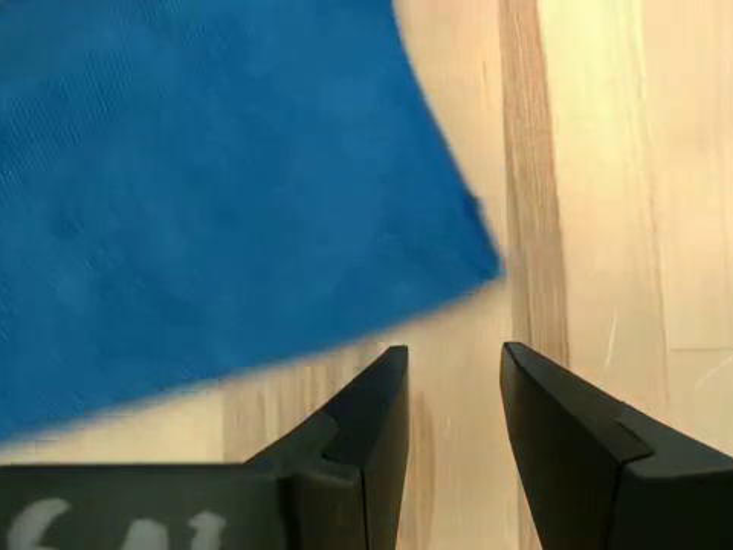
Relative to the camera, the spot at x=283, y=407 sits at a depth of sixteen centimetres.
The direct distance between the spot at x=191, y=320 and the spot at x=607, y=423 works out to thirteen centimetres.
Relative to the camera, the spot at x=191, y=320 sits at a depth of sixteen centimetres.
